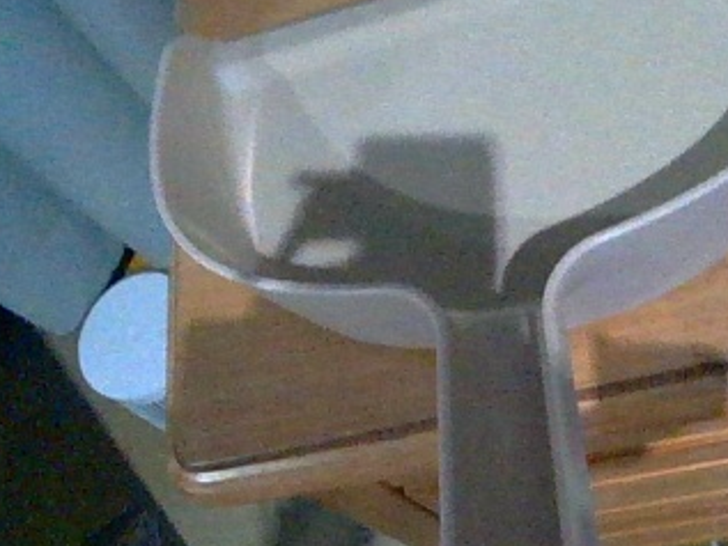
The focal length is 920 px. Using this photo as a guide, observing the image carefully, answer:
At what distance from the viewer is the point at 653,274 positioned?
0.808 feet

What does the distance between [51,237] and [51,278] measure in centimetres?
4.5

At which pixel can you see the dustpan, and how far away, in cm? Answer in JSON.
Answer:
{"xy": [508, 90], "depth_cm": 32.2}

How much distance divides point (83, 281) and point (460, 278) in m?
0.68

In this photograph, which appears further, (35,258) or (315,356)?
(35,258)

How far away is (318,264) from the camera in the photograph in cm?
31.6

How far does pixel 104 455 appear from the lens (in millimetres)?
927

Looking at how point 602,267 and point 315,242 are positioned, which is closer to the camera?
point 602,267

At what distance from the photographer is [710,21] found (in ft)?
1.01

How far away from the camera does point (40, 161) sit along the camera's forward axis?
2.257 feet

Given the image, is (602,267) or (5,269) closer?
(602,267)

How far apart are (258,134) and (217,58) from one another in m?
0.04

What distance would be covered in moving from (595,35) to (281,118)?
0.12 meters

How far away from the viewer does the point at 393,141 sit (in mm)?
330

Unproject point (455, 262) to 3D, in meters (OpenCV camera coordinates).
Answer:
(0.031, -0.003, 0.302)

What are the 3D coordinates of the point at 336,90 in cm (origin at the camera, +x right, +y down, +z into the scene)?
(-0.9, -6.7, 34.7)

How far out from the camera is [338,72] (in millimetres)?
350

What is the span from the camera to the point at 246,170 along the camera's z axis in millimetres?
345
